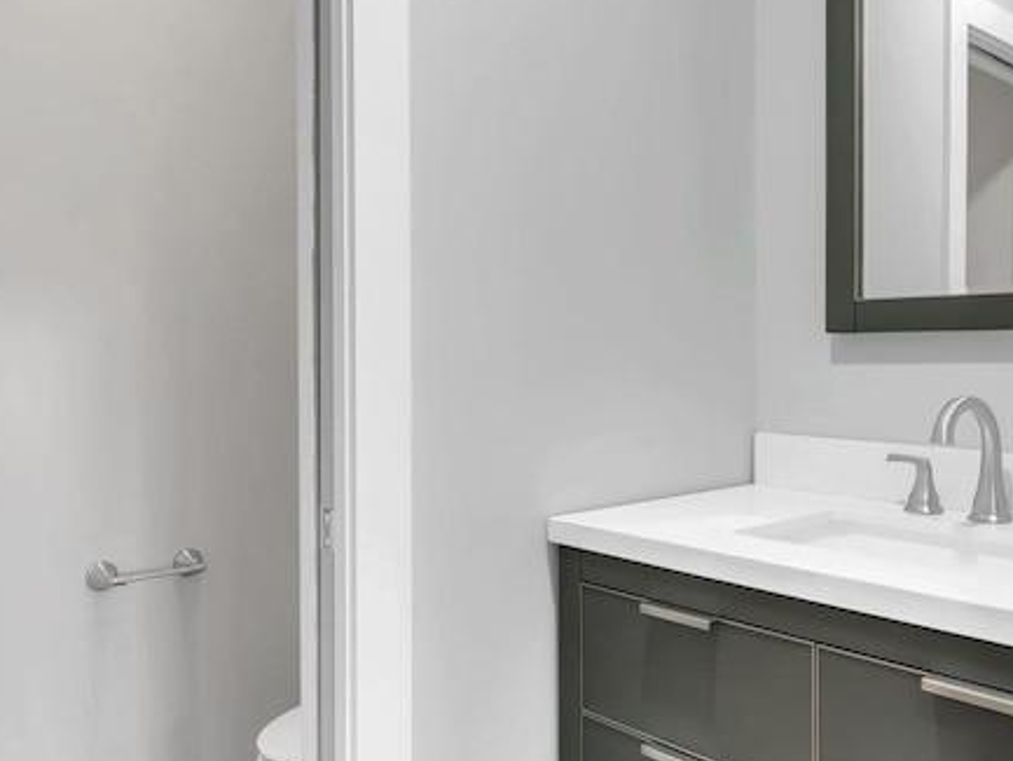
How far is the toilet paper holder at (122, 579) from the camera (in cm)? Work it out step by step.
Opposite edges: (84, 581), (205, 560)
True size ≈ 25.7 cm
Size in pixels = √((205 - 84)² + (581 - 560)²) = 123 px
Focal length ≈ 1050 px
Distance from the camera = focal length · true size / size in pixels = 1050 · 25.7 / 123 = 219.4 cm
